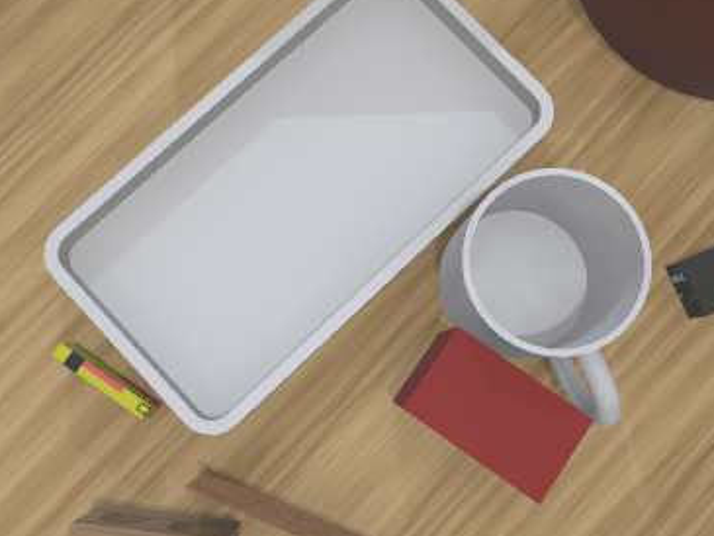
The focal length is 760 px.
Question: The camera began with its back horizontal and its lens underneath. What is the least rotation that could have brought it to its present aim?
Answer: ~7°.

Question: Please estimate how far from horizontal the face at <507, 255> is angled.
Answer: ~0°.

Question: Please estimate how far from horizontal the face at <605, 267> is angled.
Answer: ~90°.

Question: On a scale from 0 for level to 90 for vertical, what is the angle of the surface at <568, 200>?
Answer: ~90°.

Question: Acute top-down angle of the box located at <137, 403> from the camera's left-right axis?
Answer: ~34°.

